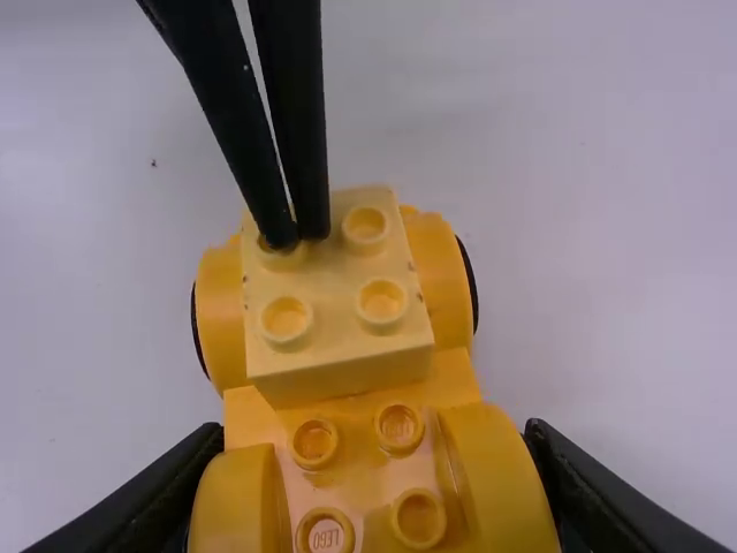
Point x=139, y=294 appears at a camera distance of 12.8 cm.
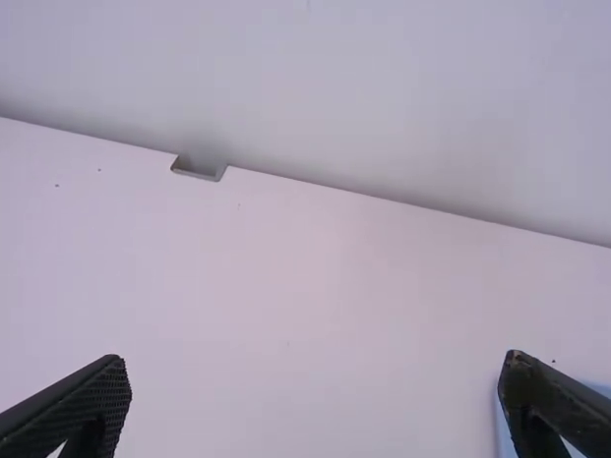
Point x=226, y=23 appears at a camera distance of 37.3 cm.
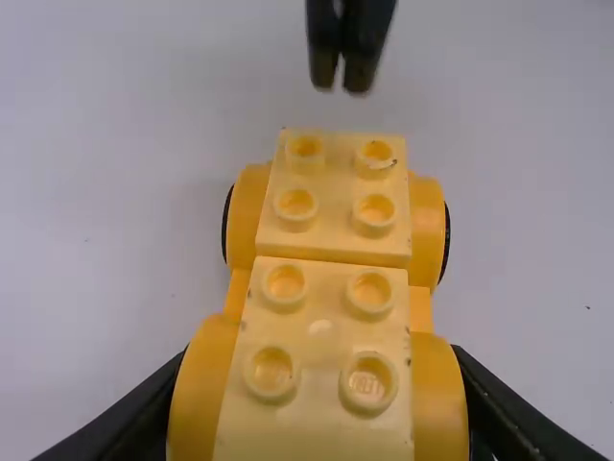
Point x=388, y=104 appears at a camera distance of 16.9 cm.
